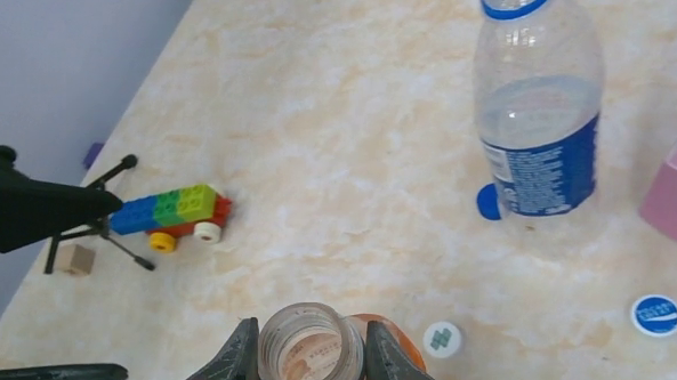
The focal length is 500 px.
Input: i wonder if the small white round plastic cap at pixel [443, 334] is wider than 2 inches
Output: no
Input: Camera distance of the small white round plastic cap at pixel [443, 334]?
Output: 38.7 centimetres
